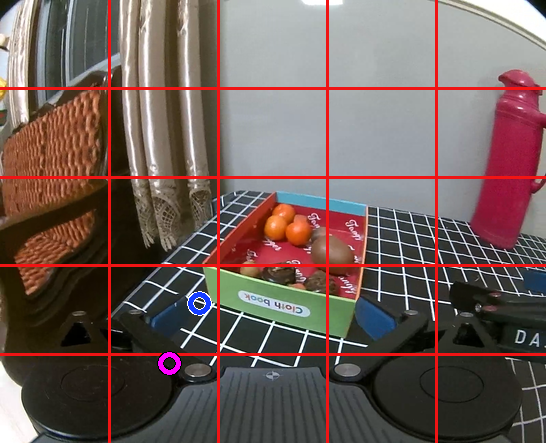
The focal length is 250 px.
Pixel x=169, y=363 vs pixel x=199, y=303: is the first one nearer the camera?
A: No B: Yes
B
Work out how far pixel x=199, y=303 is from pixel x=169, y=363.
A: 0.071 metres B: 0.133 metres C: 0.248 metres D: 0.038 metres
C
